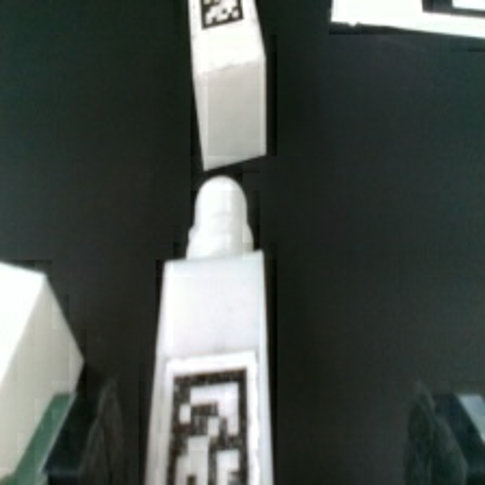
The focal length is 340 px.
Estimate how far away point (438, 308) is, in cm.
12.6
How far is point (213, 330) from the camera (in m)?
0.095
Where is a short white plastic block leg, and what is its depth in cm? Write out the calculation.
Location: (228, 50)
Edge pixels: (196, 84), (265, 80)
Span in the image = sqrt((265 - 196)^2 + (84 - 80)^2) = 69 px
Physical span ≈ 2.9 cm
Distance = focal length * physical span / span in the image = 340 * 2.9 / 69 = 14.3 cm
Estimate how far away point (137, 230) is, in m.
0.151
